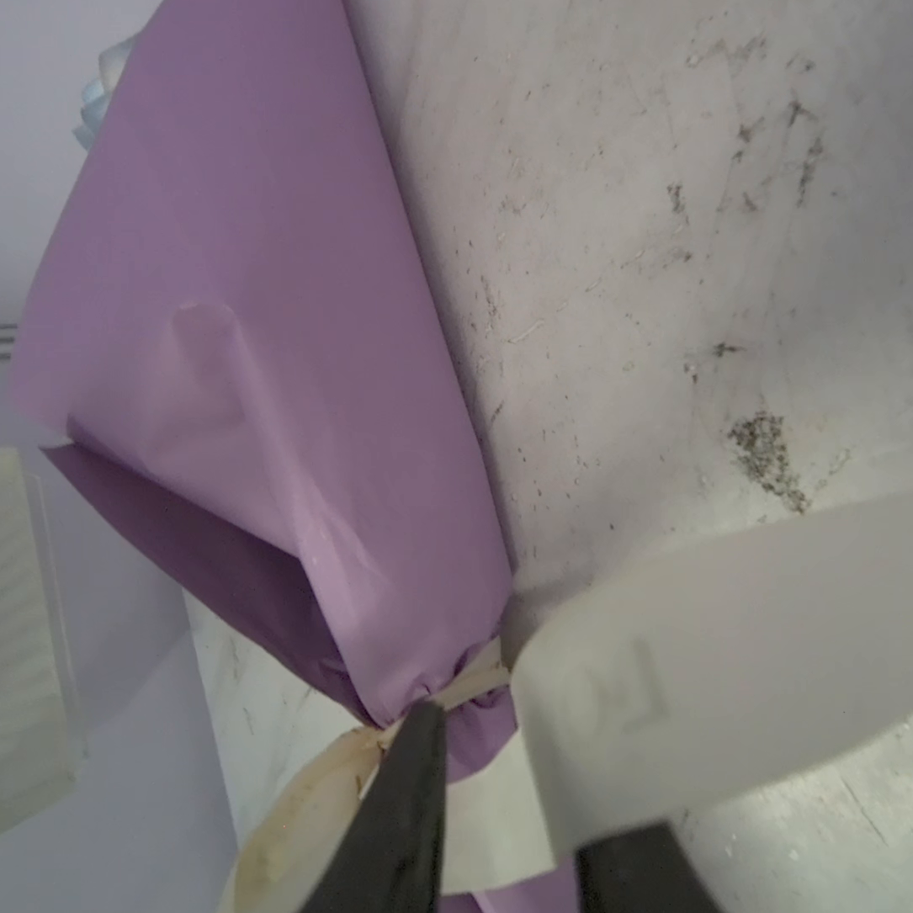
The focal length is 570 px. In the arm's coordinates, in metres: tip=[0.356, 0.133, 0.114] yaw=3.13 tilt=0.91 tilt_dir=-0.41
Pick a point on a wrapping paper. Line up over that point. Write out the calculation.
Wrapping paper: pixel (234, 360)
Where the gripper would land: (760, 559)
Error right in the image ≈ -0.114 m
Error up in the image ≈ 0.050 m
Image right, in the arm's axes = (cos(yaw), sin(yaw)) = (cos(3.13), sin(3.13)) = (-1.000, 0.012)
Image up, in the arm's axes = (-sin(yaw), cos(yaw)) = (-0.012, -1.000)
Move = error right · image right + error up · image up = -0.114 · (-1.000, 0.012) + 0.050 · (-0.012, -1.000) = (0.113, -0.051) m
New position = tip + move = (0.356, 0.133) + (0.113, -0.051) = (0.469, 0.082) m
Distance to move = √(0.113² + (-0.051)²) = 0.124 m
Lined up already (within 0.02 m)? 0.124 ≥ 0.02, so no
